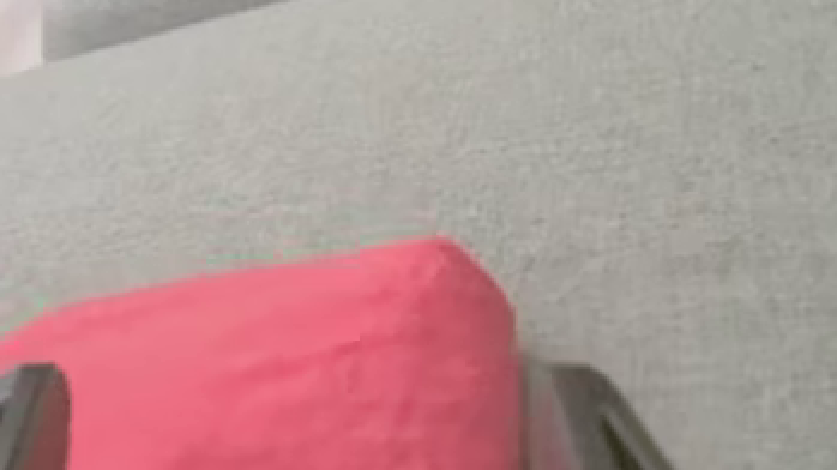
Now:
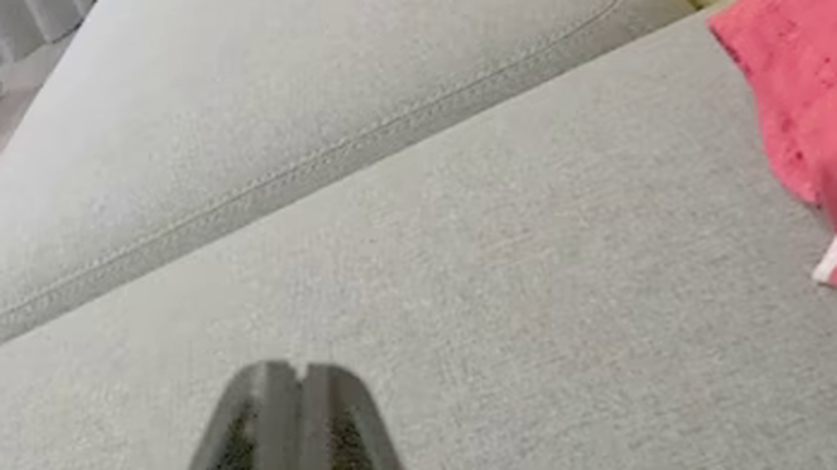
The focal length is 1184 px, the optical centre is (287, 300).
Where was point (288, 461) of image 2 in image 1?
on the gripper
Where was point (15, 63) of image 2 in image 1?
out of view
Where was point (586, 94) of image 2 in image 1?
out of view
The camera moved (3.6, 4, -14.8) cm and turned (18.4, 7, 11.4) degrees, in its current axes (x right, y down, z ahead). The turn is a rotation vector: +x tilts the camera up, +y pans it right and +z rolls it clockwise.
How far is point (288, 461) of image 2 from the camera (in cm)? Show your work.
Same point in image 1: it moves with the camera, so can't triangulate
Depth by eye ≈ 9.2 cm
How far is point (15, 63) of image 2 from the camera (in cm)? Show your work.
Same point in image 1: out of view, so can't triangulate
Depth by eye ≈ 389.2 cm
